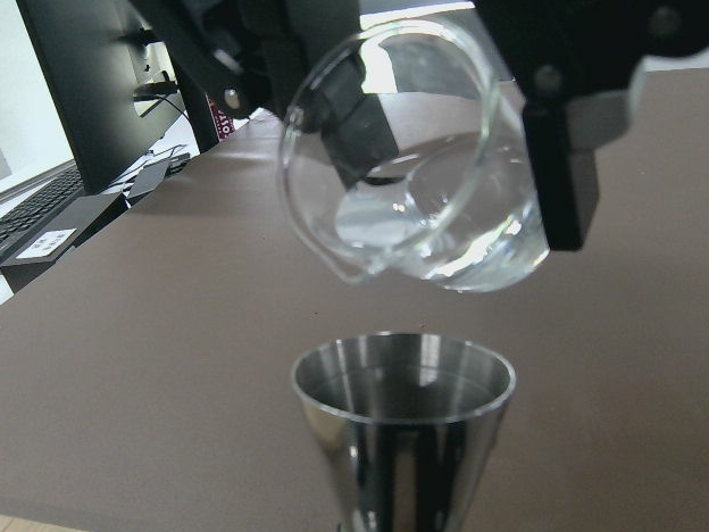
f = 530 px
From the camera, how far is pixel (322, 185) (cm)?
around 13.1 cm
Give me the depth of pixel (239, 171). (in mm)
around 801 mm
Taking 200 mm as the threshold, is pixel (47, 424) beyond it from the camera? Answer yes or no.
yes
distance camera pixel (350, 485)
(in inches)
around 5.4 in
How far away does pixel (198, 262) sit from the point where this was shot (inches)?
around 22.3 in
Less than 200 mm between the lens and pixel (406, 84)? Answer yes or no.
yes
